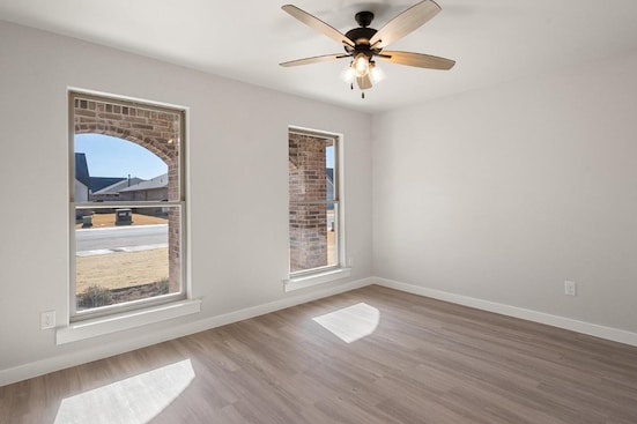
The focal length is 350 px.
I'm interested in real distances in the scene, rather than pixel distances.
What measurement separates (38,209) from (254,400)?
207cm

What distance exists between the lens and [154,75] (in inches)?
123

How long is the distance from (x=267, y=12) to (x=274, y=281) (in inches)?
108

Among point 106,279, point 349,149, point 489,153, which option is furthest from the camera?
point 349,149

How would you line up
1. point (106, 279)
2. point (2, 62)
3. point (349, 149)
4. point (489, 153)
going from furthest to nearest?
point (349, 149)
point (489, 153)
point (106, 279)
point (2, 62)

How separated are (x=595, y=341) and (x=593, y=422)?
1.37 meters

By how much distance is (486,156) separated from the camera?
386 centimetres

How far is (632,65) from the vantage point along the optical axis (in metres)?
2.84

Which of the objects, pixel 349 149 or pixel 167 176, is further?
pixel 349 149

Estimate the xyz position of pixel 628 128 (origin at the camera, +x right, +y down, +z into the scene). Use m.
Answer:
(2.67, -0.72, 2.89)

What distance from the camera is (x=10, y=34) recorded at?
2510 millimetres

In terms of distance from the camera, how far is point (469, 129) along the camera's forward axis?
3.98 m

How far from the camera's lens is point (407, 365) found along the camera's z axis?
2.68m

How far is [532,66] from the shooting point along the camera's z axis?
10.6 feet

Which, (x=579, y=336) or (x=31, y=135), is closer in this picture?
(x=31, y=135)

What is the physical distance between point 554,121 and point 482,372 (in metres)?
2.46

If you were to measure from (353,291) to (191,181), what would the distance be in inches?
101

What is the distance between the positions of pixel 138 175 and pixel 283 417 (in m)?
2.35

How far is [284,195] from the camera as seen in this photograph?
410cm

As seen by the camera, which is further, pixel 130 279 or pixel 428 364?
pixel 130 279

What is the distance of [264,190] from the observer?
3913mm

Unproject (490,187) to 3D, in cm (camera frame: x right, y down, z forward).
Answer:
(193, -27, 383)

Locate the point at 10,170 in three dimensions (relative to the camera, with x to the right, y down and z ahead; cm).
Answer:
(-215, -30, 254)
